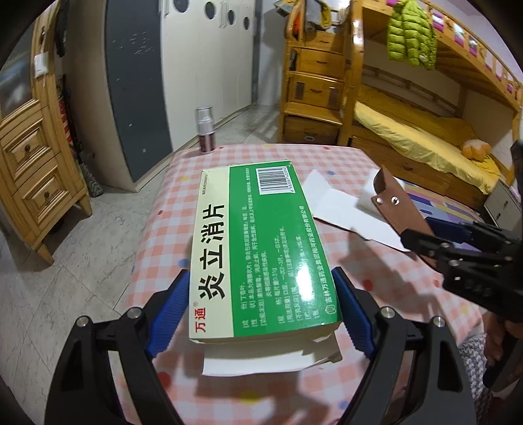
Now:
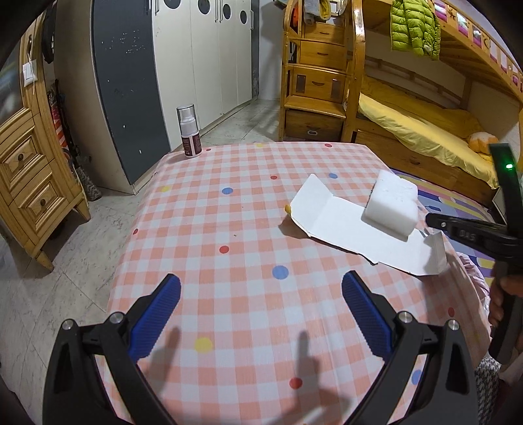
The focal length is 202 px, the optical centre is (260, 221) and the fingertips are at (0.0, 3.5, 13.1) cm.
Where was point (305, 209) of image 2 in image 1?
[308, 197]
